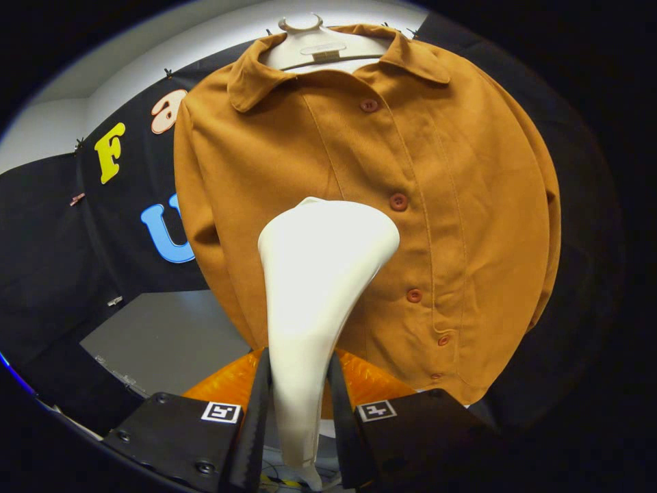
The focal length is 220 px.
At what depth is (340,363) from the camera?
0.367 feet

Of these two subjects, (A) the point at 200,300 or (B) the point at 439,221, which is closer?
(B) the point at 439,221

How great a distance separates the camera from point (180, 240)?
2.604 ft

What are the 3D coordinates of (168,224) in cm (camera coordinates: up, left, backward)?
(11.7, 66.8, -76.4)

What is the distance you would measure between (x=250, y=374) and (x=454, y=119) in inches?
10.82

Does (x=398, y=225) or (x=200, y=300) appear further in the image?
(x=200, y=300)

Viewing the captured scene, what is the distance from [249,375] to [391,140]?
220 mm

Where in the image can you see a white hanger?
(313, 45)

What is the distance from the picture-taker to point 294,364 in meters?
0.109

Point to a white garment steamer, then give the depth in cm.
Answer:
(316, 274), 13.1 cm

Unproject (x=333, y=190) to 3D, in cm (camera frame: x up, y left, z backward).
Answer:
(5.6, -0.5, -19.2)

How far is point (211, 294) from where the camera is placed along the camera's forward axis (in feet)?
1.397

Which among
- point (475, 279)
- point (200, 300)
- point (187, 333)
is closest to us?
point (475, 279)

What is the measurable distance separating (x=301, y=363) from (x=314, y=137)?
0.199m

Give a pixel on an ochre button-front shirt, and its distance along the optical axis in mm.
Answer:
(439,205), 178 mm

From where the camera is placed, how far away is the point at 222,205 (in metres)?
0.206

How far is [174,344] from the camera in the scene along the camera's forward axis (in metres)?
0.279

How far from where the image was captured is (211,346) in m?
0.270

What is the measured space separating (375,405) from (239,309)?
21.8 cm

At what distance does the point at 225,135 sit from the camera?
18.4 cm
